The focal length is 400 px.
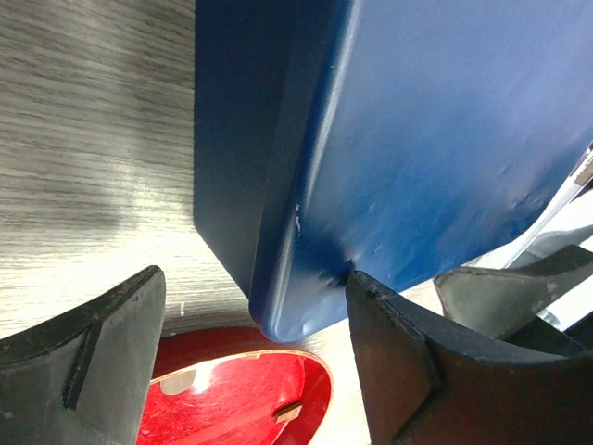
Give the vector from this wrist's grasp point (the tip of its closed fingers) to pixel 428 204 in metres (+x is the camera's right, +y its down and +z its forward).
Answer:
(0.063, -0.025, 0.001)

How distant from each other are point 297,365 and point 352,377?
123mm

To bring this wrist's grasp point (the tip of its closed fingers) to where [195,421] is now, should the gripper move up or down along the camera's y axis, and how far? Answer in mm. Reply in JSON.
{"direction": "down", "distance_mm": 116}

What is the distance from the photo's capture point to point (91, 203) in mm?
137

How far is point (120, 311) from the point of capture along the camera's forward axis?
97 millimetres

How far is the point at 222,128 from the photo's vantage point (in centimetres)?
12.6

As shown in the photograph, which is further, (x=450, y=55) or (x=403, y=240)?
(x=403, y=240)

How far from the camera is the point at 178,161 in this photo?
0.150 m

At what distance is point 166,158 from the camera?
14.6 centimetres

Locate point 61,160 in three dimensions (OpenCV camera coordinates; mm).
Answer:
(-76, -20, 123)

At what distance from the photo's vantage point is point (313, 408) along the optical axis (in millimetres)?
341

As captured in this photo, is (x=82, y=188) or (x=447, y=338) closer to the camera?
(x=447, y=338)

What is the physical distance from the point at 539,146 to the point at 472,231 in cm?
4.5

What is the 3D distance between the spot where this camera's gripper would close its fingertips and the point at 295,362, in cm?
17.4

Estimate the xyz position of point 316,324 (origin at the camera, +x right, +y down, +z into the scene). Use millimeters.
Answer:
(7, 38, 151)

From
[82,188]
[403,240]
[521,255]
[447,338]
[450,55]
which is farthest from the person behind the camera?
[521,255]

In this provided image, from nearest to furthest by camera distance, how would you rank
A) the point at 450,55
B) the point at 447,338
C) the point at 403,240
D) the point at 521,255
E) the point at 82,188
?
the point at 447,338 < the point at 450,55 < the point at 82,188 < the point at 403,240 < the point at 521,255

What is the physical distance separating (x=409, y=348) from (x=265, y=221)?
0.050 meters

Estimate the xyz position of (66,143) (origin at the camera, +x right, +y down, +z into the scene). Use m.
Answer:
(-0.073, -0.025, 0.121)

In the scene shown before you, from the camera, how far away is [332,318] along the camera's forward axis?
0.157 metres

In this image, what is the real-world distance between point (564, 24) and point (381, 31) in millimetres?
84

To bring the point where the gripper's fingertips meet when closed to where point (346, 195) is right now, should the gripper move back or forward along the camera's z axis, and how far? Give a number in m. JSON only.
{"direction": "back", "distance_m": 0.036}

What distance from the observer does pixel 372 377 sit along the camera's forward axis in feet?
0.373

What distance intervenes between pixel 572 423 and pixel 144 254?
0.151 m

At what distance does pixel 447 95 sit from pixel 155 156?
9.8 cm

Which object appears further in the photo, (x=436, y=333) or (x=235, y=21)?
(x=235, y=21)

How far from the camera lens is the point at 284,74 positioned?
9.4cm
